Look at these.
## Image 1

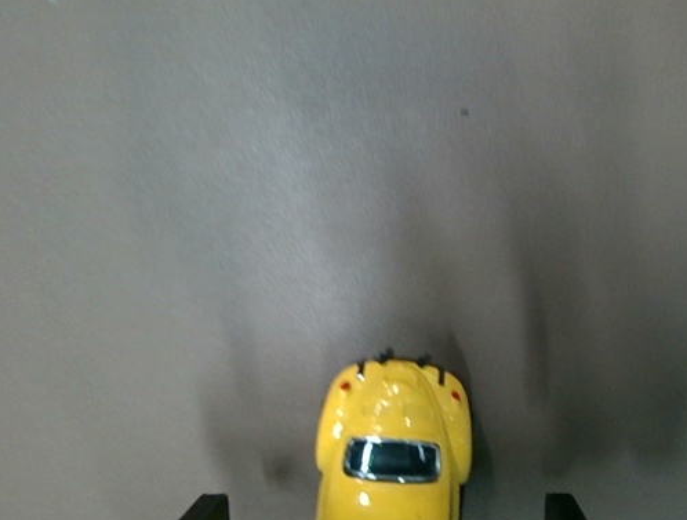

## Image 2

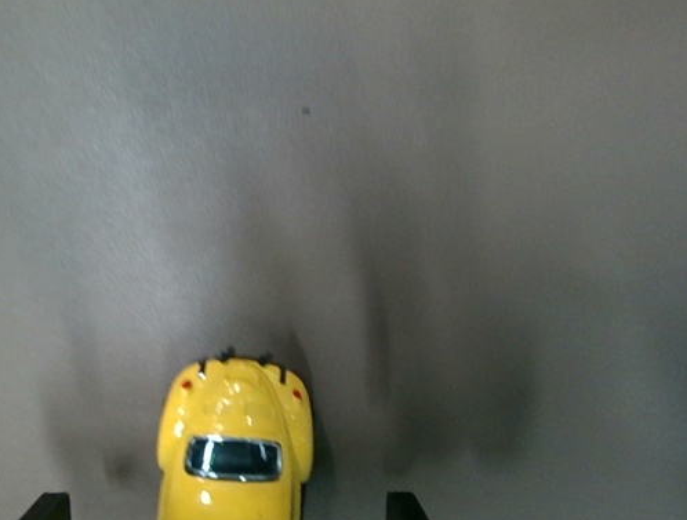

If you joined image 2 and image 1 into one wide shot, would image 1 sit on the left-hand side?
yes
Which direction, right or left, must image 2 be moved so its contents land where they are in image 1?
right
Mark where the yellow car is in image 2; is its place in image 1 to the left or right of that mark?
right
